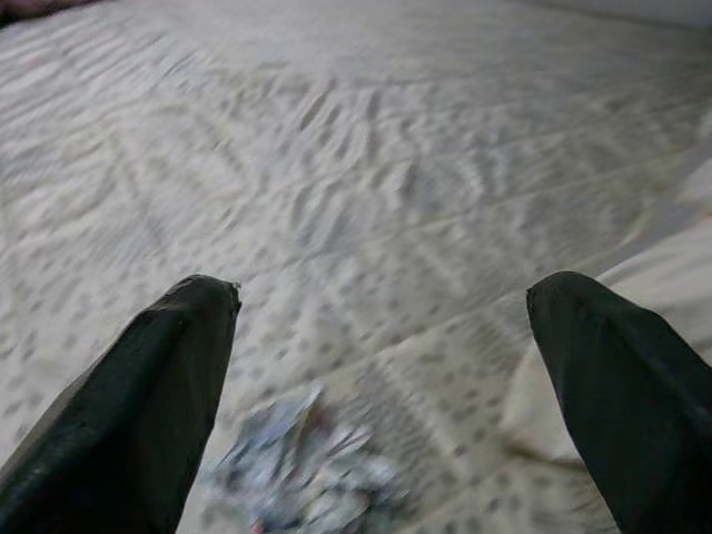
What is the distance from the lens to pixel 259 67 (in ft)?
2.052

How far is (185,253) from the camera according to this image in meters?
0.347

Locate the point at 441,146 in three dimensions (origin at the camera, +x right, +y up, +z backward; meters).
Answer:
(0.097, 0.135, -0.515)

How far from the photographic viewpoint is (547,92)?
2.230ft

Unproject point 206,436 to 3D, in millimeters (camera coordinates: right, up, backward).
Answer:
(-29, -33, -86)

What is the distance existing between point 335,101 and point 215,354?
530 mm

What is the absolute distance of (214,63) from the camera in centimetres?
61.7

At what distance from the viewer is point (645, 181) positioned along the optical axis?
517mm

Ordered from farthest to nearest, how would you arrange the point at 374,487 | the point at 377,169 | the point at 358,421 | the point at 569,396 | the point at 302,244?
1. the point at 377,169
2. the point at 302,244
3. the point at 358,421
4. the point at 374,487
5. the point at 569,396

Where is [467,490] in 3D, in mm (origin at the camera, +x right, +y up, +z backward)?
(60, -121, -243)

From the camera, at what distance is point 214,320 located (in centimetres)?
8.6

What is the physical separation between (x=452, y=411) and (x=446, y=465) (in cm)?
3.4

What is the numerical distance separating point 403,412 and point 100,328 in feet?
0.651

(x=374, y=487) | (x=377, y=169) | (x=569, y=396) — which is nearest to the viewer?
(x=569, y=396)

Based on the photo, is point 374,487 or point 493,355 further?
point 493,355

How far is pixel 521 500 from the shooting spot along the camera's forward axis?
242 millimetres

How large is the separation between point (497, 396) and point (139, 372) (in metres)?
0.263

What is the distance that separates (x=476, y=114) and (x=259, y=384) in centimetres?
47.1

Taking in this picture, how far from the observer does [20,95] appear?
508mm

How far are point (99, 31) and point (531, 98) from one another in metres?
0.642

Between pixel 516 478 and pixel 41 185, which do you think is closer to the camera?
pixel 516 478

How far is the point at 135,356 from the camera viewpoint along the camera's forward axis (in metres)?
0.064

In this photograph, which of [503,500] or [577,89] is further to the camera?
[577,89]
